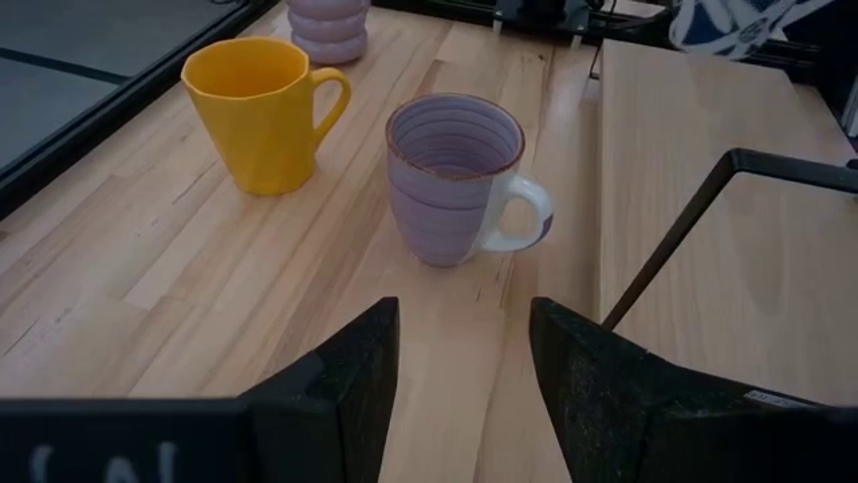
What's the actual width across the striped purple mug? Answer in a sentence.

I'd say 8.2 cm.

